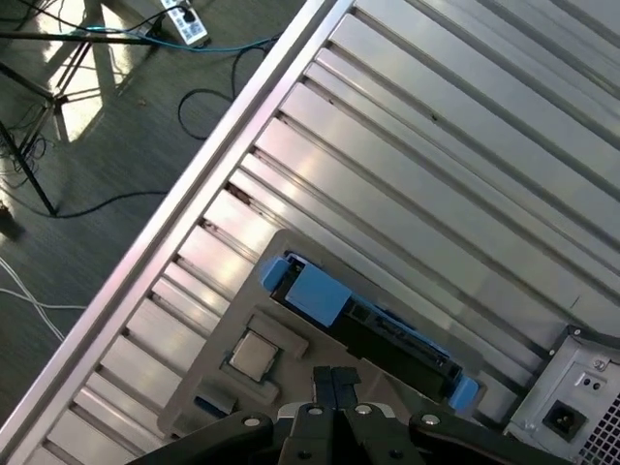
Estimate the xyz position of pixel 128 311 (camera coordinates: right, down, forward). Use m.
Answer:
(-0.161, 0.067, 0.343)

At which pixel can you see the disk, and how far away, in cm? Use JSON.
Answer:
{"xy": [387, 335], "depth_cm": 19.1}

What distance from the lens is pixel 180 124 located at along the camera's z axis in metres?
1.195

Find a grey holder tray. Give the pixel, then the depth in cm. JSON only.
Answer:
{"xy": [225, 332], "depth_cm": 33.4}

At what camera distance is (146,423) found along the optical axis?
340 millimetres

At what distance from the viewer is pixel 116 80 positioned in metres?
1.195

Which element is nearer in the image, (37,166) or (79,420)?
(79,420)

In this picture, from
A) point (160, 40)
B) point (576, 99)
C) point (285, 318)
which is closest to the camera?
point (285, 318)

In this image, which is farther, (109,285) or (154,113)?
(154,113)

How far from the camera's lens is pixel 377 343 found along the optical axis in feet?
0.624

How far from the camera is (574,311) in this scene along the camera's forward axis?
348mm

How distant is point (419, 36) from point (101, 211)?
111.9 cm

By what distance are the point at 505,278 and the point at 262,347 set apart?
22.7 cm

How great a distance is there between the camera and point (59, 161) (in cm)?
118.6

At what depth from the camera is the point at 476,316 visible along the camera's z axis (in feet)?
1.139

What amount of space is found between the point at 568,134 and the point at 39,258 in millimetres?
1364

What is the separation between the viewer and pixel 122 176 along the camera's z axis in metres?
1.187

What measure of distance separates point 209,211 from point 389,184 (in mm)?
165

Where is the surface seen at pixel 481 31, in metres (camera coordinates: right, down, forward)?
(0.163, -0.193, 0.357)
